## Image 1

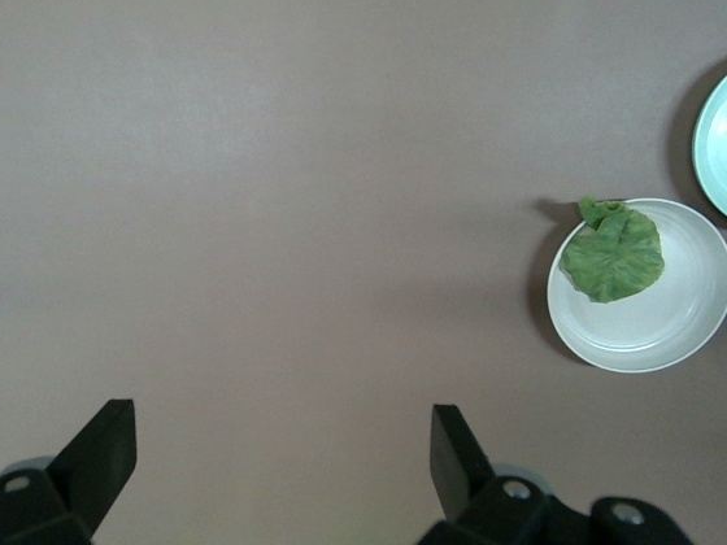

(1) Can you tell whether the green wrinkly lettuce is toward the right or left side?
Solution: right
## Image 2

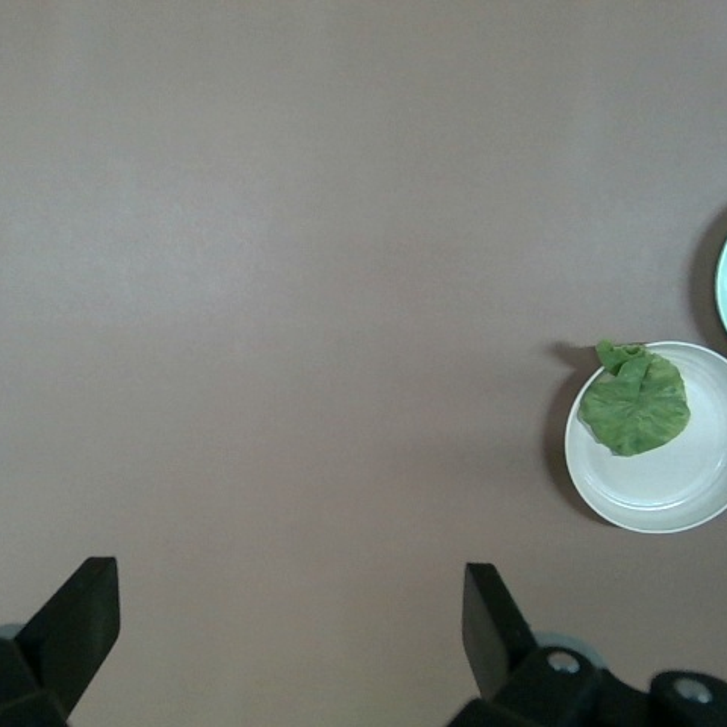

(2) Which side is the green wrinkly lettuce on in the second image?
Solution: right
